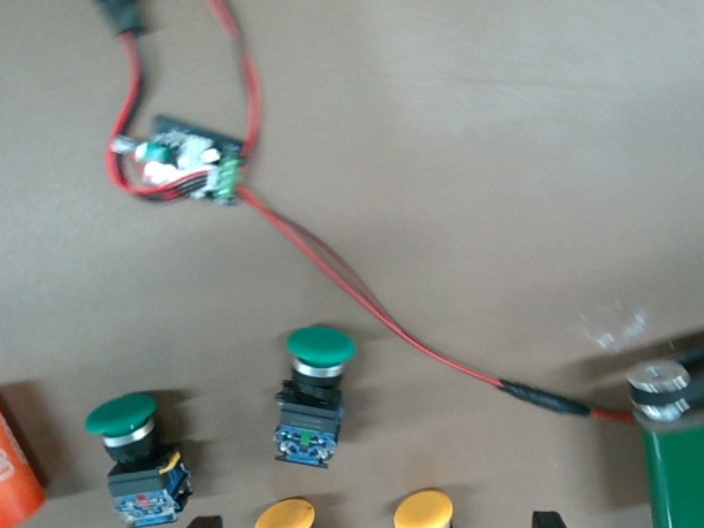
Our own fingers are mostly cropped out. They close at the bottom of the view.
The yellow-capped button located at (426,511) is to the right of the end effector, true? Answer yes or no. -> yes
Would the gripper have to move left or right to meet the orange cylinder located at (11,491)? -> left
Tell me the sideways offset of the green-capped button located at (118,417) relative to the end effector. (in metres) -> 0.163 metres left
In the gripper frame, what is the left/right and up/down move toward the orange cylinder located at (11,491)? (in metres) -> 0.231 metres left and 0.048 metres down
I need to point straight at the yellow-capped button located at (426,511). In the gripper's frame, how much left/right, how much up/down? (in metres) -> 0.018 metres right and 0.069 metres down
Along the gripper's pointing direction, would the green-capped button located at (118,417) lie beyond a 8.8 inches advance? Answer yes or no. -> no
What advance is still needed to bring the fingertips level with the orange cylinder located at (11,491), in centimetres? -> 14.0 centimetres
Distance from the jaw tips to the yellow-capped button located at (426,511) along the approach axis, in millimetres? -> 162 millimetres
